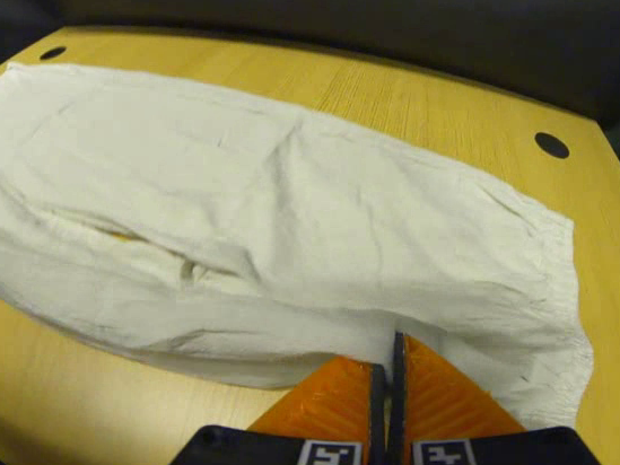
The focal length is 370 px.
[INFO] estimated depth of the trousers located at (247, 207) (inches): 10.8
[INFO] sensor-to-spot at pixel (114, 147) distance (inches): 12.0
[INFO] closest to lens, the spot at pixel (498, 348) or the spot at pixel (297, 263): spot at pixel (498, 348)
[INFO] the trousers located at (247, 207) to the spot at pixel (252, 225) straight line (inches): 0.8
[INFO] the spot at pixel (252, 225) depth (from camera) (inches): 10.3
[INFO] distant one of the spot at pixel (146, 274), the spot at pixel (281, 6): spot at pixel (281, 6)
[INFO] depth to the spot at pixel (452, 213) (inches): 10.9
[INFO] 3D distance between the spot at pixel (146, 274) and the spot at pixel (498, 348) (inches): 9.1
